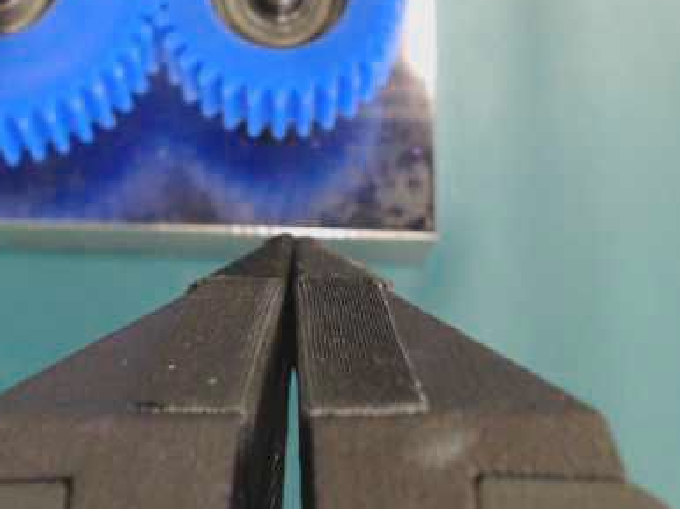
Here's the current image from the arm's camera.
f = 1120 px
> Checking: how far is the grey plate near (154, 187) from my camera right now?
0.272 m
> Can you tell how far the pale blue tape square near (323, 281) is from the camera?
no pale blue tape square in view
> Depth of the spot at (316, 101) from the viewer?
0.246 m
> does the spot at (589, 141) sit further than 0.66 m away from the lens
Write 1 for yes and 0 for no.
0
